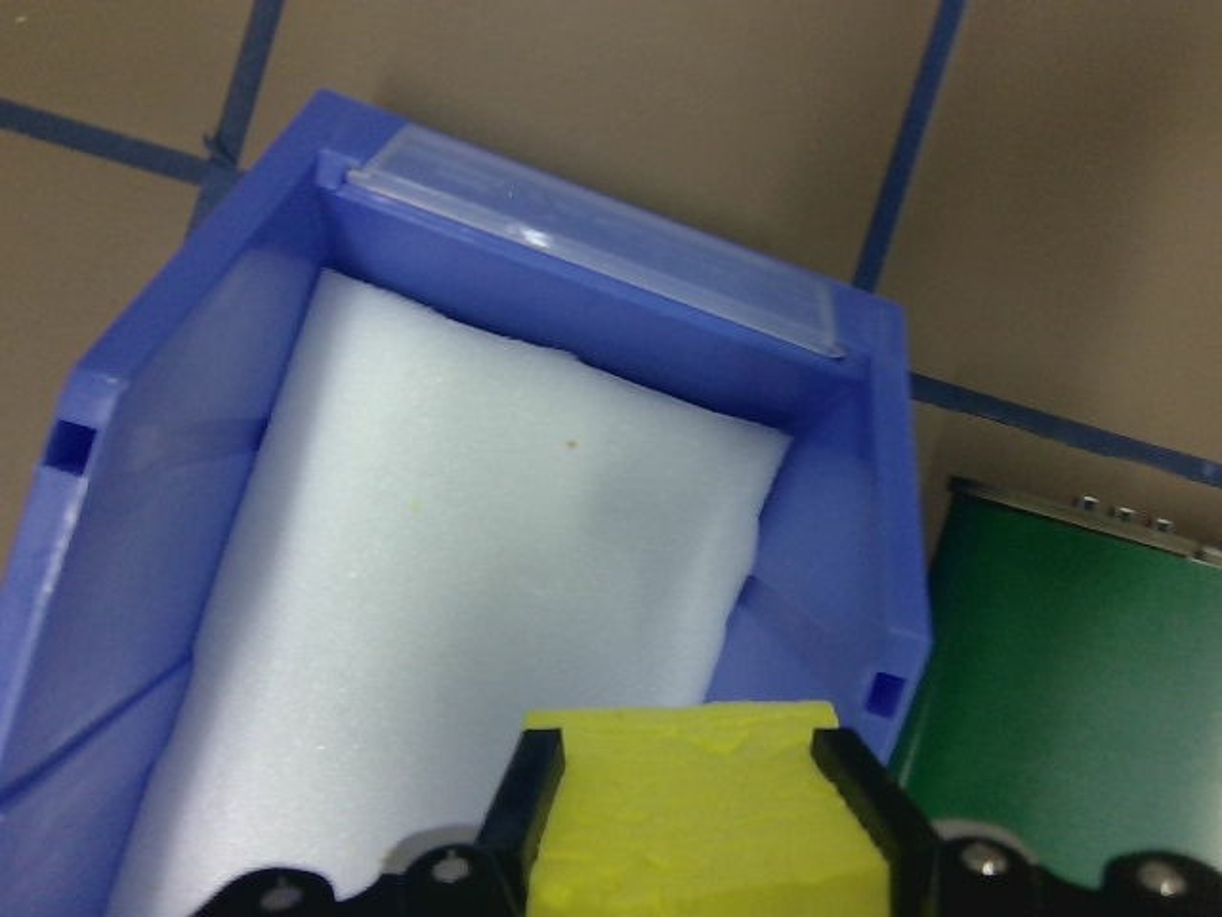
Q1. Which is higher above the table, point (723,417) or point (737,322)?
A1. point (737,322)

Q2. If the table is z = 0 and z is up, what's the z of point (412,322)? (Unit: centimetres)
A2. 3.4 cm

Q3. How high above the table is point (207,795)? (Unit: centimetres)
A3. 3.5 cm

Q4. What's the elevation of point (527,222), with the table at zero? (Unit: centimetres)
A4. 6.6 cm

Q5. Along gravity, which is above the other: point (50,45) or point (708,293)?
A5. point (708,293)

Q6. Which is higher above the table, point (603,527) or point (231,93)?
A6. point (603,527)

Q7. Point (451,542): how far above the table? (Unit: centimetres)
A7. 3.4 cm

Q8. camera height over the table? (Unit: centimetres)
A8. 32.9 cm

